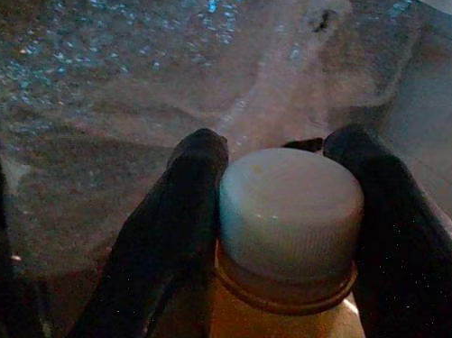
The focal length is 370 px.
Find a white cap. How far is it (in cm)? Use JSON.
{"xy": [291, 205], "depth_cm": 6.4}
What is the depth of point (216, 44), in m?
0.23
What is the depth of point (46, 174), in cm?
23.7
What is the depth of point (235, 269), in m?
0.07
